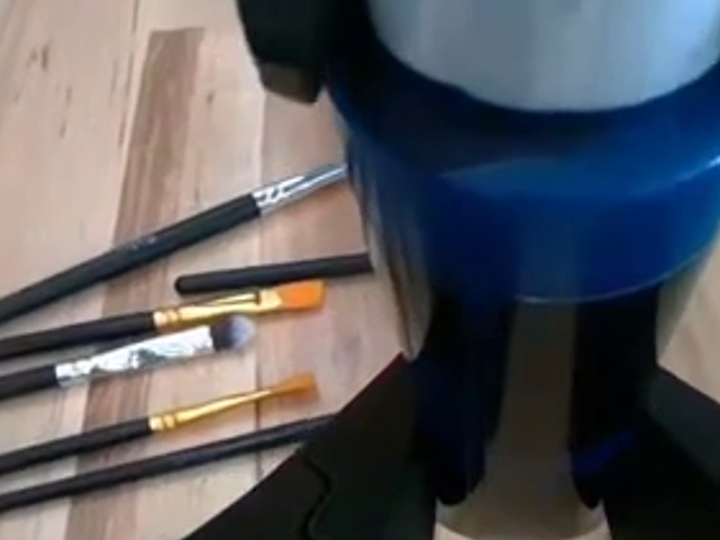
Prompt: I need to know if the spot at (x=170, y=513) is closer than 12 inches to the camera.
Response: yes

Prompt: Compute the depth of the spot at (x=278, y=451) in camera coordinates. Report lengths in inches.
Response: ~8.4 inches

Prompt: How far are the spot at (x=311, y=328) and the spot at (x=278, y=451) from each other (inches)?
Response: ~1.4 inches

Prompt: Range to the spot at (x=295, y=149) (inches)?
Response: ~10.8 inches

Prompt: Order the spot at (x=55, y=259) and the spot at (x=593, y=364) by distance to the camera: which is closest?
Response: the spot at (x=593, y=364)

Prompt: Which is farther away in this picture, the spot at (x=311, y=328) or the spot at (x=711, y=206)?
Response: the spot at (x=311, y=328)

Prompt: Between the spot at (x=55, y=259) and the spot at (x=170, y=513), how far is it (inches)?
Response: ~3.6 inches

